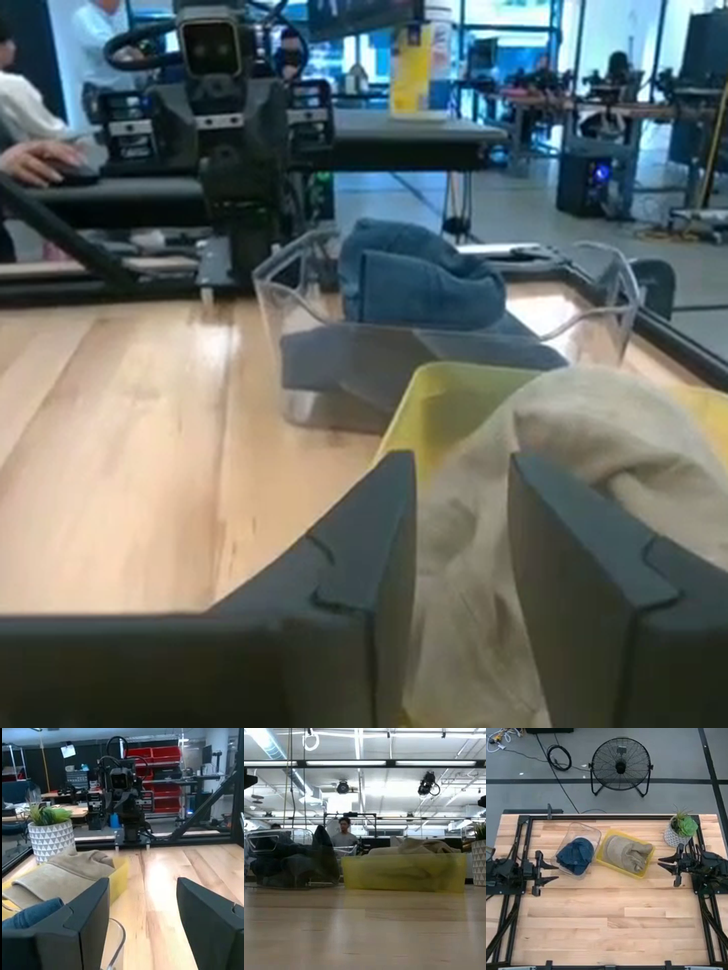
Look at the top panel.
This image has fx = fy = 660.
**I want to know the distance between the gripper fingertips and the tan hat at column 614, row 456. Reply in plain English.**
The gap from the gripper tips to the tan hat at column 614, row 456 is around 163 mm.

